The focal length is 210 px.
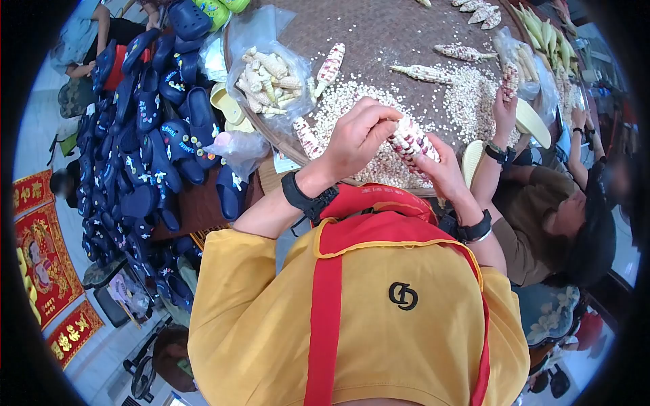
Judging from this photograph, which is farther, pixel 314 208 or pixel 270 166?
pixel 270 166

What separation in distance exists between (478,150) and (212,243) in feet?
2.213

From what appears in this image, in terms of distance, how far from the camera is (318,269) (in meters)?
0.178

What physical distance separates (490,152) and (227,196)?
0.835 meters

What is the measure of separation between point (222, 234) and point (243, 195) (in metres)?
0.417

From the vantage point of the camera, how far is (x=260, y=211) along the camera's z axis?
29.1 cm

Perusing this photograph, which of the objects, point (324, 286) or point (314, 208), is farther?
point (314, 208)

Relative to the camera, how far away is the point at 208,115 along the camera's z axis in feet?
1.824

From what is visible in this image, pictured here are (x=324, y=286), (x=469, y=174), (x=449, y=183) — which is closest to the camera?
(x=324, y=286)

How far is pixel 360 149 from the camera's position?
0.762ft

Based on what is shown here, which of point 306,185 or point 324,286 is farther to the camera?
point 306,185

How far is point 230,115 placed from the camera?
0.587 m

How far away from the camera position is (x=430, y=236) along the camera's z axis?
204 millimetres

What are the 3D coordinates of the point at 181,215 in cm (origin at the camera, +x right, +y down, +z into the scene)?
(-64.8, 6.8, 73.1)

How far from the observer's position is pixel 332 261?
0.589 feet

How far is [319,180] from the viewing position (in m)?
0.268

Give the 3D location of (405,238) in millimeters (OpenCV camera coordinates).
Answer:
(76, 39, 199)

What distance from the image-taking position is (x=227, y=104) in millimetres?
596

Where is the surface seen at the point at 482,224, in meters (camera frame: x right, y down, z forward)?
(0.238, 0.039, 0.260)

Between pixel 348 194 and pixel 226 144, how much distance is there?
0.289 meters

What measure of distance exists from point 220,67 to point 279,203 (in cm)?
62.2

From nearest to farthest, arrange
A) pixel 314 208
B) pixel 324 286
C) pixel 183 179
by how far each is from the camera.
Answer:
pixel 324 286, pixel 314 208, pixel 183 179

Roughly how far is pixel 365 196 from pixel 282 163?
36.7cm
